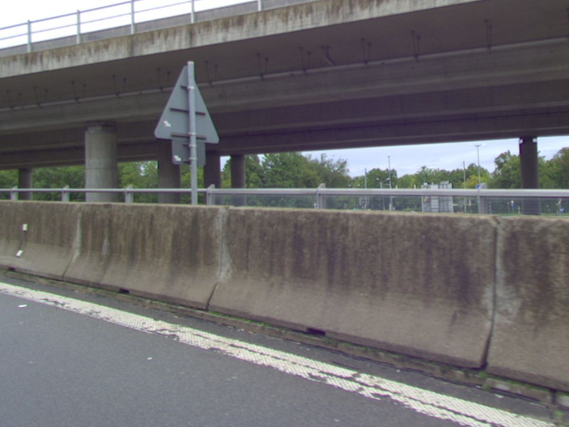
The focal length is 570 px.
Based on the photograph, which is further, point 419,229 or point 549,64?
point 549,64

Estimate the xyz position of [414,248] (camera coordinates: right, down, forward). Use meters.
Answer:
(10.25, 2.64, 43.66)

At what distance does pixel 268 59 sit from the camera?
17373mm

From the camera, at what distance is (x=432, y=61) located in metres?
14.7

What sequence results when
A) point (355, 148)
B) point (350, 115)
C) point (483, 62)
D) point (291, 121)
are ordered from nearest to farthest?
point (483, 62) < point (350, 115) < point (291, 121) < point (355, 148)

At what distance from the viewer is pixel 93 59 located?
18.1m

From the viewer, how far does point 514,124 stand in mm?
29085

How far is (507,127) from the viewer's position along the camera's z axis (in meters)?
29.3

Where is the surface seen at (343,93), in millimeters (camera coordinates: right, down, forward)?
(1897, -3737, 17835)

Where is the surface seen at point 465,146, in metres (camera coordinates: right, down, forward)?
(12.61, -4.53, 38.03)

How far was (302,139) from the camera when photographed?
33842mm

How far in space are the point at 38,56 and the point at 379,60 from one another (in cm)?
1133

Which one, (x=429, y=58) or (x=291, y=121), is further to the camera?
(x=291, y=121)

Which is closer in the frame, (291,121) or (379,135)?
(291,121)

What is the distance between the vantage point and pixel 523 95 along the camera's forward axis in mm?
21595

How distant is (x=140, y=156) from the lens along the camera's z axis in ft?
140

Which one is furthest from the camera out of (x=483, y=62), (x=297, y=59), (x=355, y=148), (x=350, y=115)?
(x=355, y=148)

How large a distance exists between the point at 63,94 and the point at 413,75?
13787mm

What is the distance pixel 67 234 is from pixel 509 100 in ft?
62.1

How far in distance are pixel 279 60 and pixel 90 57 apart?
5865 millimetres

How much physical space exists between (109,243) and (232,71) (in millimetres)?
12707

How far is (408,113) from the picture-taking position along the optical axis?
2413cm

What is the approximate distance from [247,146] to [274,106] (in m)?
18.8
